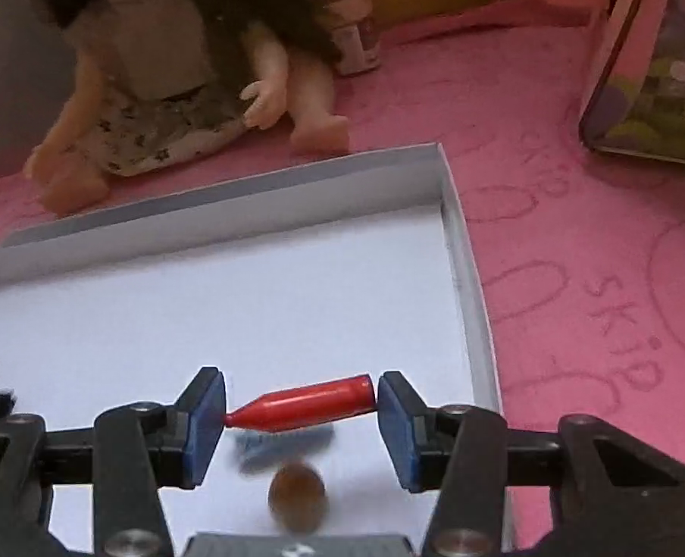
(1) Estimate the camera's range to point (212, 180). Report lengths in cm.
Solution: 32.5 cm
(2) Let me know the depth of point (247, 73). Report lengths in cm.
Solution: 31.6 cm
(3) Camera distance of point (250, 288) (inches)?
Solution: 10.3 in
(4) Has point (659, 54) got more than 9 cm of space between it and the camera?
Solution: yes
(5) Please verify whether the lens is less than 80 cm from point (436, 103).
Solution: yes
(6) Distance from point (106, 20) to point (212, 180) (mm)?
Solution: 124 mm
